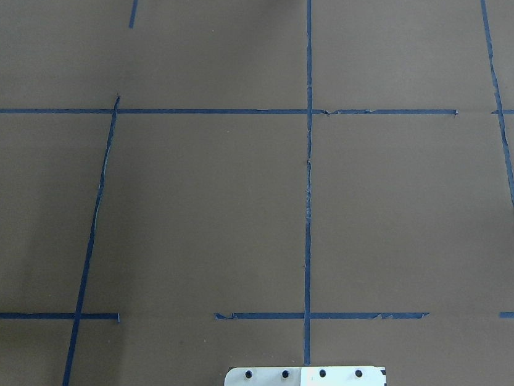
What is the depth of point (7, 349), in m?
0.735
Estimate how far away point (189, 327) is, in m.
0.748
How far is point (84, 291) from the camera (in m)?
0.767
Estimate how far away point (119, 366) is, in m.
0.725
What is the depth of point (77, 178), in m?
0.846
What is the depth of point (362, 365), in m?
0.727
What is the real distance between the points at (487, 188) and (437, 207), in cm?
11.2
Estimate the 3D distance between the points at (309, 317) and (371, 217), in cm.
21.5
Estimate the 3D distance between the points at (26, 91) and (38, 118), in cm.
7.1
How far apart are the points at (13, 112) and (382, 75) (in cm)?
78.0
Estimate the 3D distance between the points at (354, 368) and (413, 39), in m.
0.690
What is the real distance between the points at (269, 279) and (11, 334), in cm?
45.1
